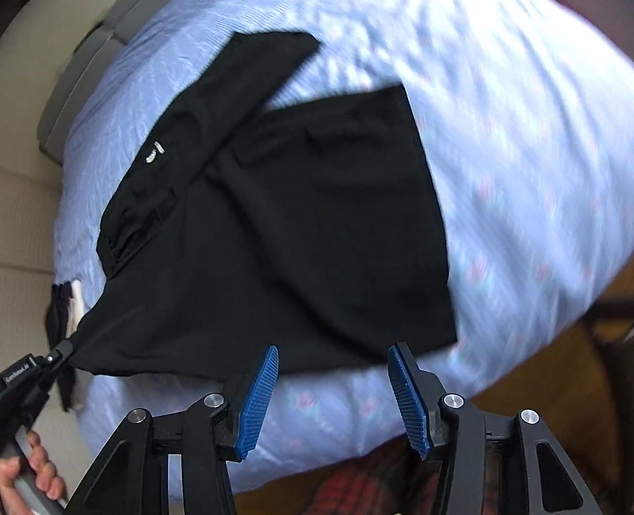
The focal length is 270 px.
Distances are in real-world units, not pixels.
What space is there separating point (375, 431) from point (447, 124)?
267 millimetres

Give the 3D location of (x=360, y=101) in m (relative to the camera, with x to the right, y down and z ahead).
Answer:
(0.038, -0.145, 0.221)

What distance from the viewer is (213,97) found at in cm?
31.8

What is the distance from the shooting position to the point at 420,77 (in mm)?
203

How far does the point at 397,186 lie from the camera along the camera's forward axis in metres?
0.20

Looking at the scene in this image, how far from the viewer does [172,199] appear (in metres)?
0.30

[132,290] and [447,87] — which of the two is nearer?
[447,87]

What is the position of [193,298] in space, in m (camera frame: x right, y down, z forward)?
(-0.134, 0.042, 0.270)

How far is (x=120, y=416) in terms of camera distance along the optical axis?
35.1cm

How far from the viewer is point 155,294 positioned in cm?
28.9

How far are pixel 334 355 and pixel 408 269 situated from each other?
0.09 m

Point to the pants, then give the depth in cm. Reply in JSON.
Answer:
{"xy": [283, 235], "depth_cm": 22.6}

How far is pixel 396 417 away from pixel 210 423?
183 mm

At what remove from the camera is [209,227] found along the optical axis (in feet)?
0.89

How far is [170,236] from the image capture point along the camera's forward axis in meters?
0.29

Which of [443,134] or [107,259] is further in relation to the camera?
[107,259]

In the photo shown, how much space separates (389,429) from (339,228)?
0.17 metres

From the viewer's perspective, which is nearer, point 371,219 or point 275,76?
point 371,219

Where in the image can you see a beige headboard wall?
[5,235]
